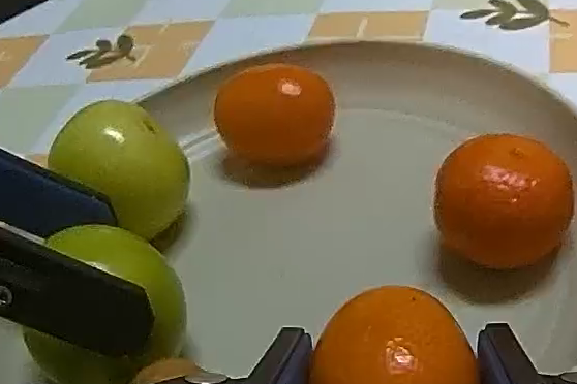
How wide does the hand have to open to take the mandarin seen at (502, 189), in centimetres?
About 3.8 centimetres.
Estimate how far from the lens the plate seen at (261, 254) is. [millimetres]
About 242 millimetres.
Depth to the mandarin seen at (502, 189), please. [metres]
About 0.203 metres.
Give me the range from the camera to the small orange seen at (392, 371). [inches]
About 5.1 inches.
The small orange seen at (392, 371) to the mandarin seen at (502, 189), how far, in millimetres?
About 84 millimetres.
